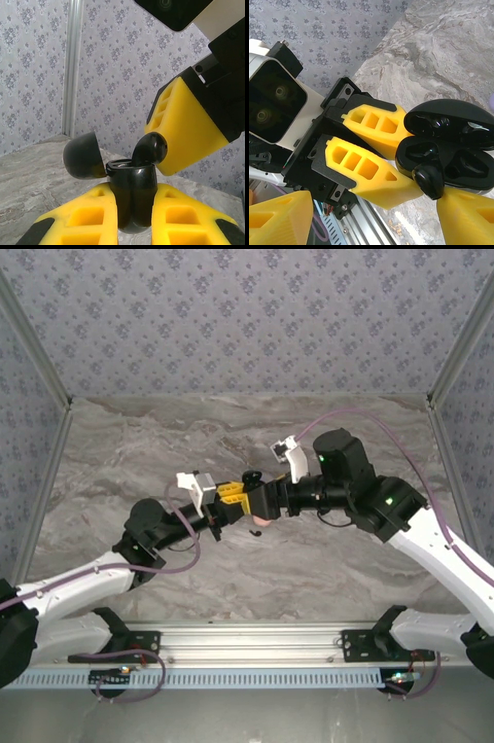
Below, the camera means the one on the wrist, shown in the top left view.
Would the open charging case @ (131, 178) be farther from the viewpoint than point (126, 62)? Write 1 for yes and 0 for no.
0
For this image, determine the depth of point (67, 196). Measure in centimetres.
Approx. 50 centimetres
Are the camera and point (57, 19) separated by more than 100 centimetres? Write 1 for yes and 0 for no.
0
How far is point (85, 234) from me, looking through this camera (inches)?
Approx. 2 inches
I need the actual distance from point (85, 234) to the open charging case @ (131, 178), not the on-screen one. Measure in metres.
Approx. 0.03 metres
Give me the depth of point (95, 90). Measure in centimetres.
Approx. 82 centimetres
